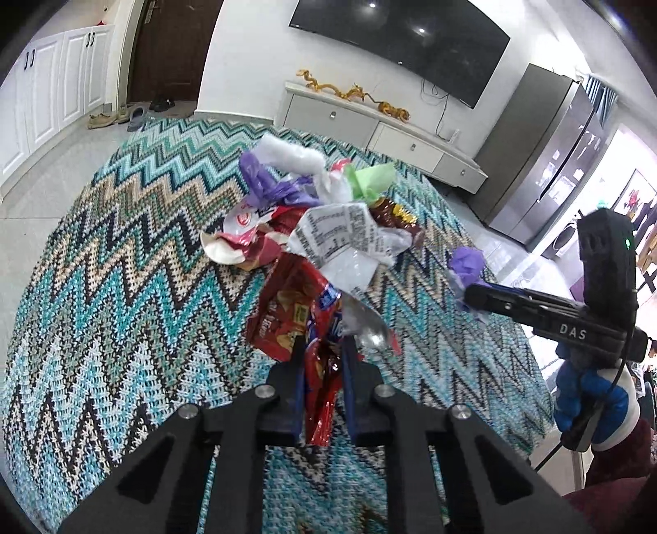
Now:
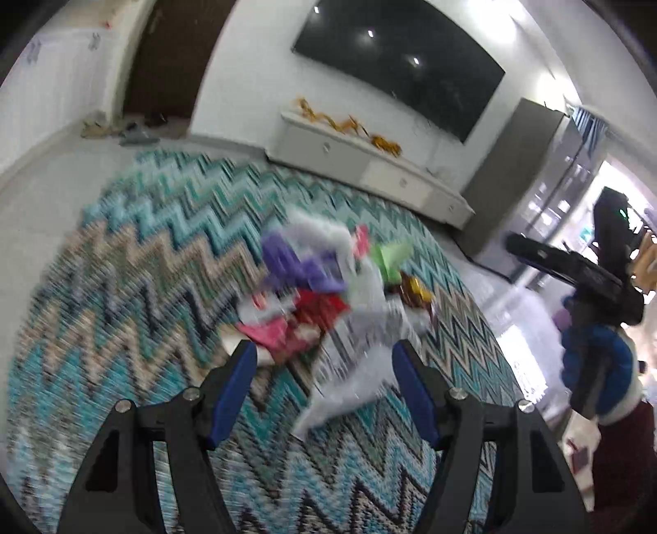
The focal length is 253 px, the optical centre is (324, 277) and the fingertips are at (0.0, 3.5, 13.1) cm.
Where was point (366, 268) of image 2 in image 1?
[334, 180]
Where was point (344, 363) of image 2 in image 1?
[311, 259]
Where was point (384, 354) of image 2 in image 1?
[352, 255]
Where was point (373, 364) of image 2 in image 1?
[340, 261]
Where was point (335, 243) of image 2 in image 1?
[309, 163]
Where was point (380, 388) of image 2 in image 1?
[353, 292]
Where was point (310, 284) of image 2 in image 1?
[286, 200]
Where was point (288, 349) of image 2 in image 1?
[261, 251]
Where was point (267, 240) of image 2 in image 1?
[245, 163]
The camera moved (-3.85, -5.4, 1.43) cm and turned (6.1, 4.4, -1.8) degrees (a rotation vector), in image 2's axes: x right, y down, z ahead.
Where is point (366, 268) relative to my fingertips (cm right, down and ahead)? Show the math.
Same point in image 1: (334, 180)
Lens distortion: too large to triangulate
Depth ~ 19.7 cm
Right of the camera = (x - centre x) * depth / focal length = (366 - 324) * 19.7 / 253 = 3.3 cm
Down from the camera = (y - centre y) * depth / focal length = (268 - 277) * 19.7 / 253 = -0.7 cm
Offset = (right, down, depth) - fingertips = (3.3, -0.7, 19.7) - (0.0, 3.5, 13.1) = (3.3, -4.2, 6.6) cm
If I closed now, would that point be between the fingertips? no
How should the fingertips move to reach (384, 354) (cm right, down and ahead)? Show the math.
Same point in image 1: (352, 255)
Lens distortion: small
With the camera's turn undone = (352, 255) rotated by (-6.1, -4.4, 1.8) degrees = (333, 283)
Parallax in y = 283 - 354 = -71 px
Pixels from centre = 283 - 277 = 6 px
Depth = (focal length * move down - pixels from centre * move ahead) / parallax = (253 * (-5.4) - 6 * 1.43) / (-71) = (-1366.2 - 8.58) / (-71) = -1374.78 / (-71) = 19.4 cm
Right of the camera ~ 4.8 cm
Down from the camera ~ 6.3 cm
Offset = (right, down, depth) - fingertips = (4.8, 6.3, 19.4) - (0.0, 3.5, 13.1) = (4.8, 2.8, 6.3) cm
If I closed now, would that point be between the fingertips? no
